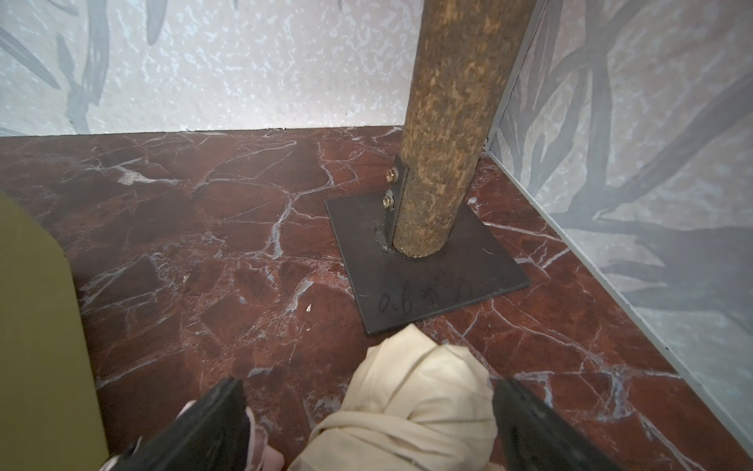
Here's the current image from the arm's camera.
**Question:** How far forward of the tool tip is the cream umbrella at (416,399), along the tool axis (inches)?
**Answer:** 0.2

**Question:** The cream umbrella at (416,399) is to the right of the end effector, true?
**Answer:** yes

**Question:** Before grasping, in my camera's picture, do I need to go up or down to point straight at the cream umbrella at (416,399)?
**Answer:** down

